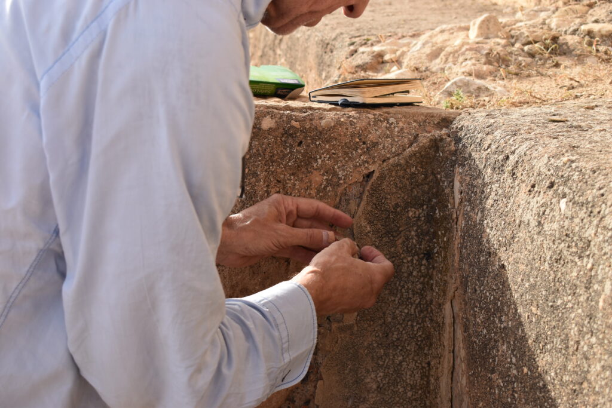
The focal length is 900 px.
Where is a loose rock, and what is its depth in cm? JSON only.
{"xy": [471, 88], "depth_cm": 165.9}
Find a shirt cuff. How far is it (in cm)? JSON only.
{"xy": [291, 328], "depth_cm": 107.3}
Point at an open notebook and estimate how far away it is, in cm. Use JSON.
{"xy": [371, 93], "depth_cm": 142.1}
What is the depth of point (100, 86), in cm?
90.0
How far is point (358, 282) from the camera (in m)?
1.201
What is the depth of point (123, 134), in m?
0.904
